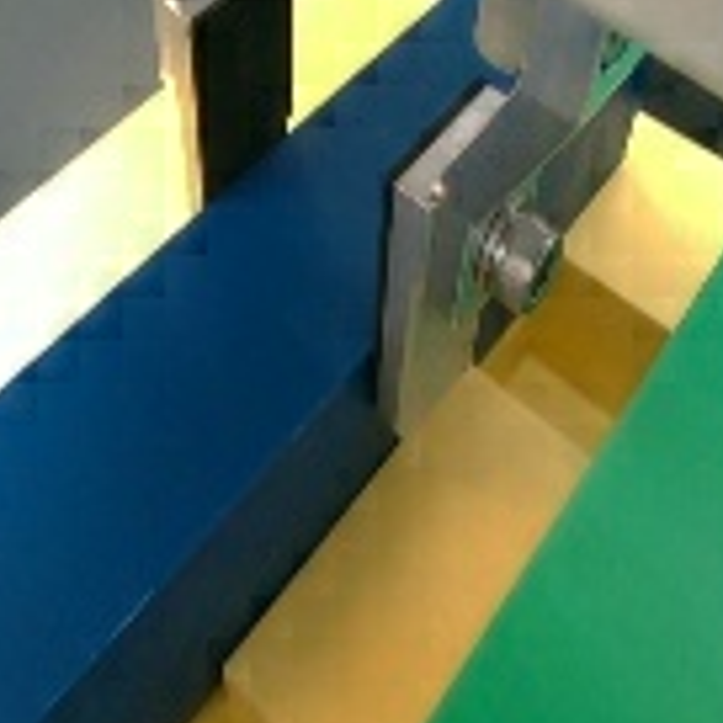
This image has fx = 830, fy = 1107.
Input: Identify whichever of the surface at (18, 178) and the surface at (640, 677) lies farther from the camera.
Output: the surface at (18, 178)
Input: camera to the surface at (449, 98) distance pls
(in cm)
Output: 18.2 cm
Input: Which is more close to camera, the surface at (369, 582) or the surface at (98, 7)?
Output: the surface at (369, 582)
Input: What distance is the surface at (135, 316) from the camera at, in cm?
Output: 14.5 cm
Input: Estimate the distance between the camera and the surface at (358, 310). (in cm)
Output: 14.9 cm
Input: Give an estimate of the distance between the surface at (358, 310) and the surface at (135, 316). (in cm)
Output: 3.9 cm
